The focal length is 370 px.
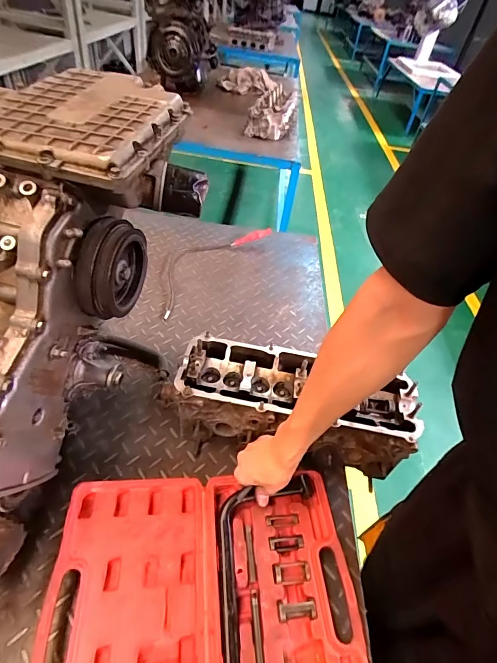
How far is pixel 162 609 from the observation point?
1.580 ft

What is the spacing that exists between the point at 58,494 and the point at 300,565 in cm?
38.4

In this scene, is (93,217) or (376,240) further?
(93,217)

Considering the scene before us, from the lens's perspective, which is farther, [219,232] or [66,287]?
[219,232]

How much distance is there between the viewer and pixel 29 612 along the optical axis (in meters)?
0.482

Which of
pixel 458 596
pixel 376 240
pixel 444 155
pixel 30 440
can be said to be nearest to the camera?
pixel 444 155

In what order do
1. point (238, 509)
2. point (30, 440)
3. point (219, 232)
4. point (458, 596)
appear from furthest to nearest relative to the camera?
point (219, 232)
point (238, 509)
point (30, 440)
point (458, 596)

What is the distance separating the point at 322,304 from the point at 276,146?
4.568ft

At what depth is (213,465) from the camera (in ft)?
2.129

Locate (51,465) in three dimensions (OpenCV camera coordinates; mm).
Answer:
(-283, 193, 530)

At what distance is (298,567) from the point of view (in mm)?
527

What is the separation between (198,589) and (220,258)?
81.8 cm

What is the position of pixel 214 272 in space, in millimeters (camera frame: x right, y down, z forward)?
(-95, -165, 1034)

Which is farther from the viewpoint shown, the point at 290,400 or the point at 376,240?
the point at 290,400

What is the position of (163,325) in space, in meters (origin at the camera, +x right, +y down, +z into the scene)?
(-0.200, -0.014, 0.868)

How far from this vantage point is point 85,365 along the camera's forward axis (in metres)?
0.596

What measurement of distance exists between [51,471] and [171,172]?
17.93 inches

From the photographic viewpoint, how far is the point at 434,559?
1.477 feet

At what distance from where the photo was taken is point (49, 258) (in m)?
0.437

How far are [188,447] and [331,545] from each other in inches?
11.08

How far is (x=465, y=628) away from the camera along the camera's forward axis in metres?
0.397

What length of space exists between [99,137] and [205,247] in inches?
26.22

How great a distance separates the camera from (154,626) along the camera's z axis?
0.469 metres
